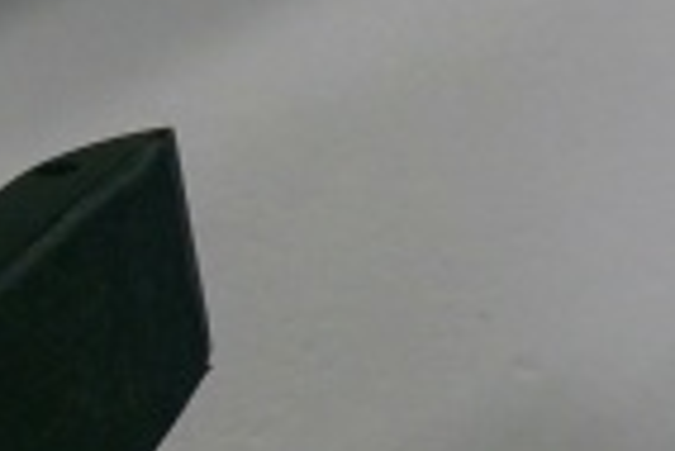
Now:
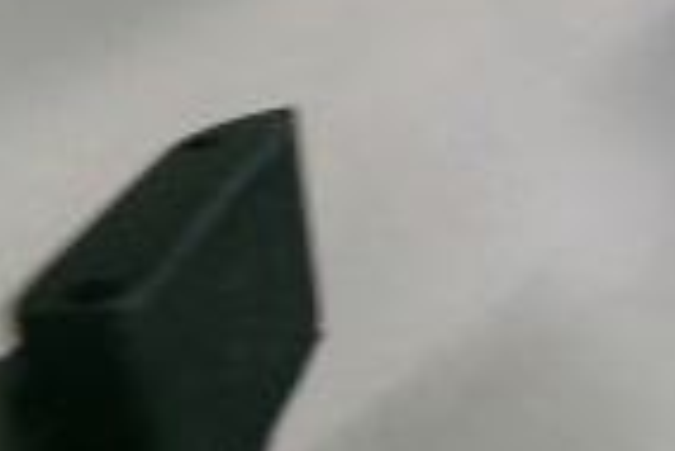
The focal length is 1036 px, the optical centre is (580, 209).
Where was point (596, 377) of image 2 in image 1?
out of view
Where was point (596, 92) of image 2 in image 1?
out of view
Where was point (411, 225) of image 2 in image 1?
[528, 143]
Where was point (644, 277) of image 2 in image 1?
out of view
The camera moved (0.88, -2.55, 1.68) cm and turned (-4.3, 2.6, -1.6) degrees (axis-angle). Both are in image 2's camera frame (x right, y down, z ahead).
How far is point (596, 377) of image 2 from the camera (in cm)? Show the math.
Same point in image 1: out of view, so can't triangulate
Depth ≈ 14.0 cm
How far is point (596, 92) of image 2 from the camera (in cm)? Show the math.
Same point in image 1: out of view, so can't triangulate
Depth ≈ 16.1 cm
